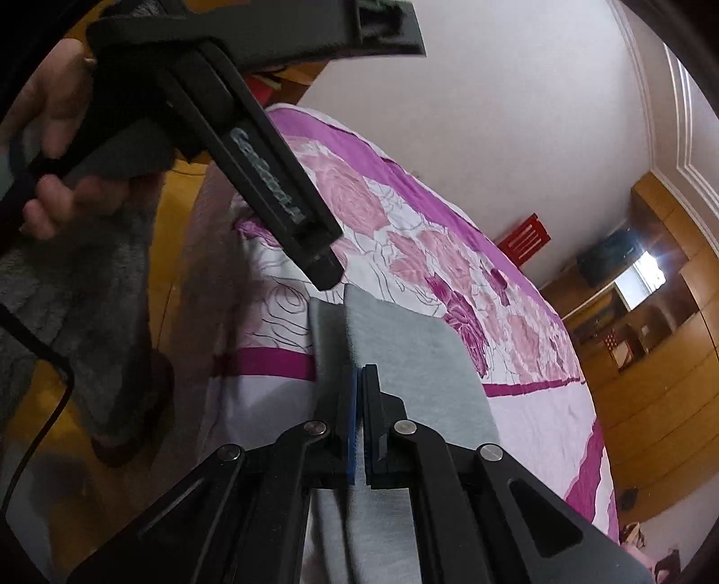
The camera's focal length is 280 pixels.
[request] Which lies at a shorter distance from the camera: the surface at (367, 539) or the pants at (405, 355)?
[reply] The surface at (367, 539).
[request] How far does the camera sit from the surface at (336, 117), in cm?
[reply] About 117.4 cm.
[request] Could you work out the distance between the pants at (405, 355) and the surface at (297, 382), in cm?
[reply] About 7.7 cm.
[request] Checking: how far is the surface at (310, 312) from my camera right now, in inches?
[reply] About 6.3 in.
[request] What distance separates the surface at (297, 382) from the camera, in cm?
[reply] About 13.2 cm.
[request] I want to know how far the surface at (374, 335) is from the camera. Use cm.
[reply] About 17.2 cm.
